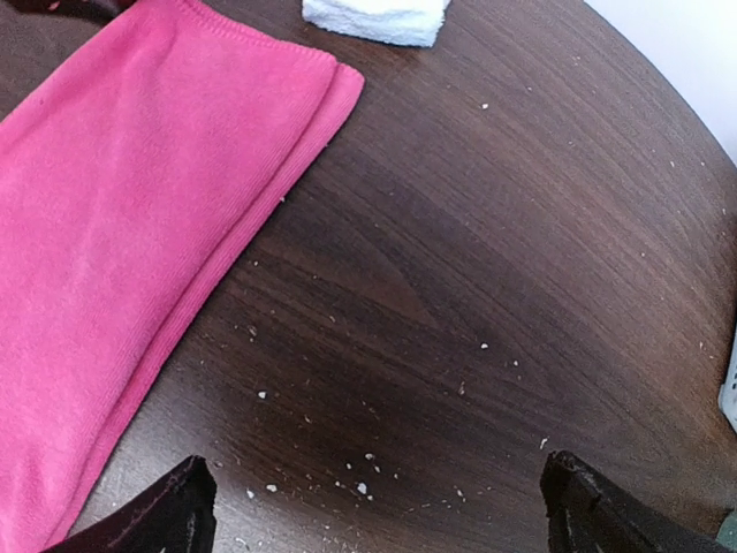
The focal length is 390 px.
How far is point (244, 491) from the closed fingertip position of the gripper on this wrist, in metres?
0.085

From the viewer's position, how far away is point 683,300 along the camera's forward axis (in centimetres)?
25.1

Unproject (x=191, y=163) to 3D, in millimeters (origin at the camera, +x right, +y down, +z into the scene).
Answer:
(-79, -48, 152)

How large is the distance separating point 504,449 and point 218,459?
13.8 centimetres

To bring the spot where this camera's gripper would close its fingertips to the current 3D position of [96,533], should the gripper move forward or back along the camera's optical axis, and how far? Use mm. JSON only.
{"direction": "back", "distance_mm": 42}

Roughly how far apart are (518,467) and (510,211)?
142 millimetres

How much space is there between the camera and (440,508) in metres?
0.163

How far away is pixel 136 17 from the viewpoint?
0.150m

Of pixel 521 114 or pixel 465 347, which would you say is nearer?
pixel 465 347

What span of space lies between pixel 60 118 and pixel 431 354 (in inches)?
8.62

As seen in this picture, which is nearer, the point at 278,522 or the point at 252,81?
the point at 278,522

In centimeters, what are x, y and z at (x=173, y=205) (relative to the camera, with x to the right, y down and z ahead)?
(-8.3, -2.8, 14.5)

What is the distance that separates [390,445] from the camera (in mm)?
165

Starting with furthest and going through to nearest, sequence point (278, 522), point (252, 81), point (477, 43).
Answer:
point (477, 43) > point (252, 81) > point (278, 522)

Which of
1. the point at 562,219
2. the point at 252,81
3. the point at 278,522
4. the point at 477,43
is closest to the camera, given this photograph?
the point at 278,522

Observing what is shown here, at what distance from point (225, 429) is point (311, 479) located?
0.043m

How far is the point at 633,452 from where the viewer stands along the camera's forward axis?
20.3 centimetres

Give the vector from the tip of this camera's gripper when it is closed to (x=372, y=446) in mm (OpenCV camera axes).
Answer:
(-2, 22, 71)

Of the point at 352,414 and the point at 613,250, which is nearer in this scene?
the point at 352,414

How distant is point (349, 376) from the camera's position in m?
0.168

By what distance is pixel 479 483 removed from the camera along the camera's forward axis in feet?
0.563

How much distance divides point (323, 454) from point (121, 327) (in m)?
0.099

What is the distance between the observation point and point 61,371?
0.117 meters

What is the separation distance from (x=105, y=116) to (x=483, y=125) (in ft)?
0.698

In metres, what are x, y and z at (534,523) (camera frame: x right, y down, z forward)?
(0.089, 0.138, 0.174)

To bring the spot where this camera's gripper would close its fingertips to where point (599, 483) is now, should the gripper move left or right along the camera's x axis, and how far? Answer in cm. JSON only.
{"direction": "right", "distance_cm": 4.9}

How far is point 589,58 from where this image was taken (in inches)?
11.54
